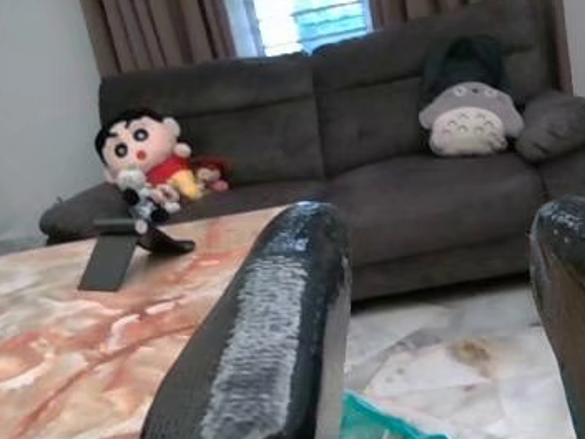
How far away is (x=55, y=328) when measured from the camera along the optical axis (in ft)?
2.100

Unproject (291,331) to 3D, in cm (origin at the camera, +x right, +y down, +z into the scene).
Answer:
(0.0, 1.0, 6.2)

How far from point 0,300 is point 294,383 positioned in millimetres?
789

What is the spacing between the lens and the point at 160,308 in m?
0.631

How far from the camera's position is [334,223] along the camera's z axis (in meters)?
0.086

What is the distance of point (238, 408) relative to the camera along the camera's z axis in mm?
57

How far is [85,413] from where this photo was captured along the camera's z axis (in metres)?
0.463

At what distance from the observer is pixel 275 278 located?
0.226 feet

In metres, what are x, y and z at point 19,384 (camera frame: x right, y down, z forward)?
(-0.210, 0.128, 0.535)

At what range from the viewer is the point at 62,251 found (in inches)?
36.32

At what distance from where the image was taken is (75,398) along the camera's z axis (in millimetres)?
490

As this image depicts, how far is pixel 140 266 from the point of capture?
2.552ft

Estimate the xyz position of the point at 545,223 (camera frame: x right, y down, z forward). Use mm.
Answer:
(35, 1, 91)
